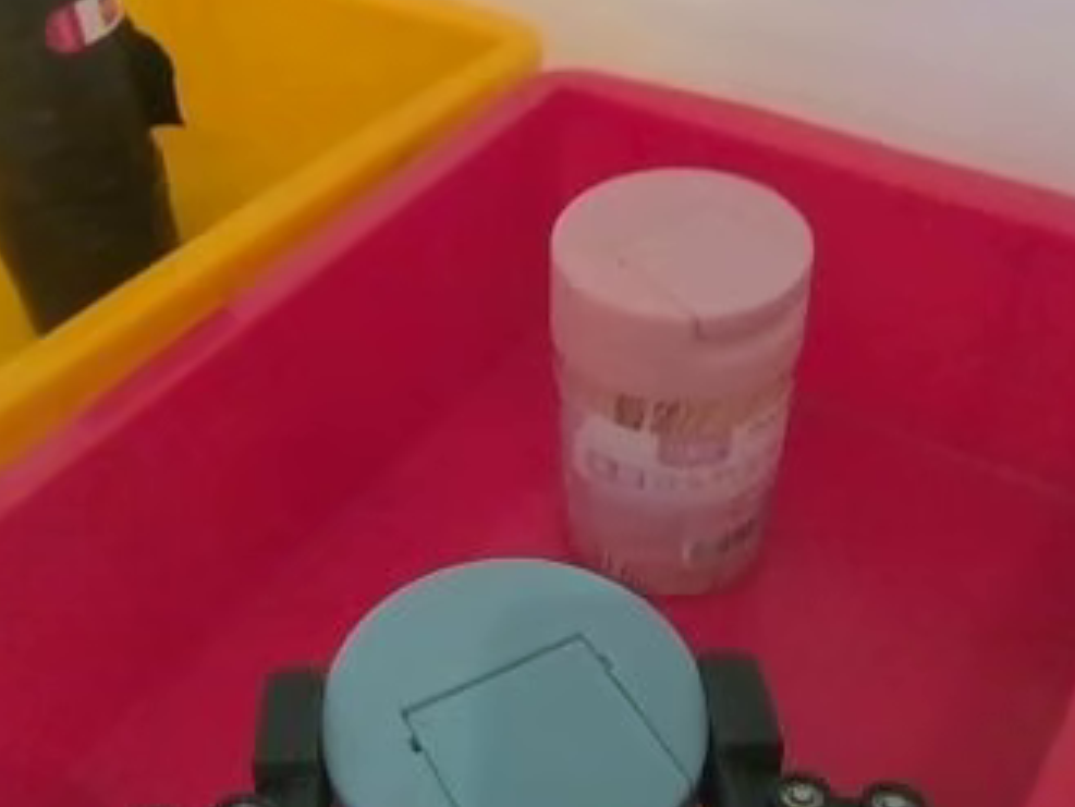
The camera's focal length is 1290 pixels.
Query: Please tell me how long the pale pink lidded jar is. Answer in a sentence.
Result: At full length, the pale pink lidded jar measures close to 3 inches.
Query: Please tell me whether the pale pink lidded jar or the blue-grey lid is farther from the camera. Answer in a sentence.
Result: Of the pale pink lidded jar and the blue-grey lid, the camera is farther from the pale pink lidded jar.
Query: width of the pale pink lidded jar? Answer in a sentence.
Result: The pale pink lidded jar is approximately 2 inches in width.
